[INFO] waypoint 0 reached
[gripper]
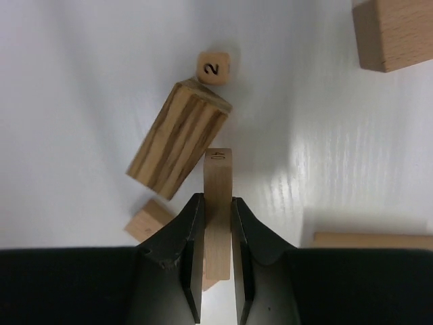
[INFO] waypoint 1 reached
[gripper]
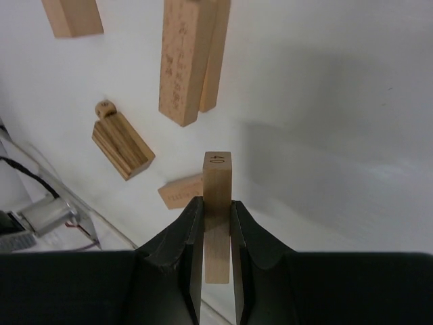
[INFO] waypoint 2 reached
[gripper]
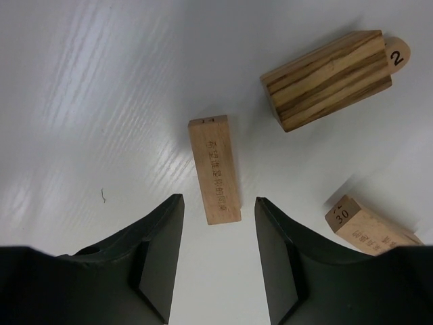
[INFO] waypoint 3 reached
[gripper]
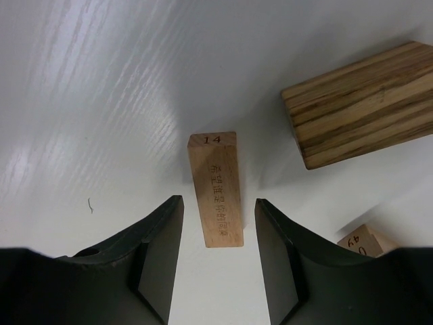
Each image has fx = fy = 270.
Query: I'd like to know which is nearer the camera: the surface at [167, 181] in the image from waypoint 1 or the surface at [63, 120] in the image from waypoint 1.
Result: The surface at [167, 181] in the image from waypoint 1
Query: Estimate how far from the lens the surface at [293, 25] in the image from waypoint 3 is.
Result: 11.0cm
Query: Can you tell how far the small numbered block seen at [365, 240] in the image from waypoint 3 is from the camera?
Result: 15.8cm
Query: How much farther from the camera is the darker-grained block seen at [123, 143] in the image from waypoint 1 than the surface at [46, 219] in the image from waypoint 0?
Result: 5.4cm
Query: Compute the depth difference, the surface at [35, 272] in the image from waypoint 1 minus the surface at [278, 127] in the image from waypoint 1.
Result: -13.4cm
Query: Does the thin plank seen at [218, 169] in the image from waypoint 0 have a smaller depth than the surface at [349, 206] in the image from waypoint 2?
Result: Yes
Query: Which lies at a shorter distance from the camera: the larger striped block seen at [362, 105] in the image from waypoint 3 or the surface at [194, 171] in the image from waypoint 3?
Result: The larger striped block seen at [362, 105] in the image from waypoint 3
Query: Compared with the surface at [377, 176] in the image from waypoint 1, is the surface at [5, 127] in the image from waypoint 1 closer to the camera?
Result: No
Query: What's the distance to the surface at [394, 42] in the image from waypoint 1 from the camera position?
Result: 11.1cm
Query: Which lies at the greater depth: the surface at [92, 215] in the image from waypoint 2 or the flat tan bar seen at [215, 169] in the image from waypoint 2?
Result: The surface at [92, 215] in the image from waypoint 2
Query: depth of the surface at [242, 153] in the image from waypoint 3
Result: 14.7cm
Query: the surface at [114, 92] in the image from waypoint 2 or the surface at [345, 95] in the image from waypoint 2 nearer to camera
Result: The surface at [345, 95] in the image from waypoint 2
